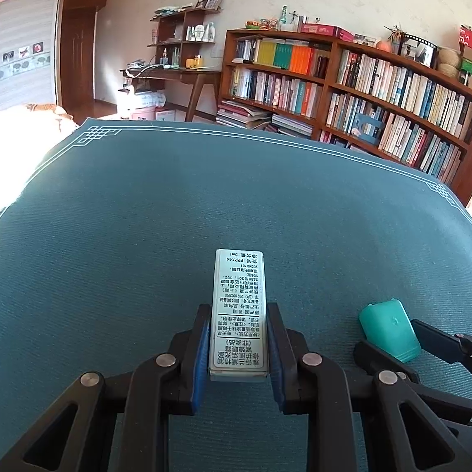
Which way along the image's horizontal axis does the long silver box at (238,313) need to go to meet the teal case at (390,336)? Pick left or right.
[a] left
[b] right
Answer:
[b] right
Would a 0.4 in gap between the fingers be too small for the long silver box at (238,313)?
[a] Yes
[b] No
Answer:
[a] Yes
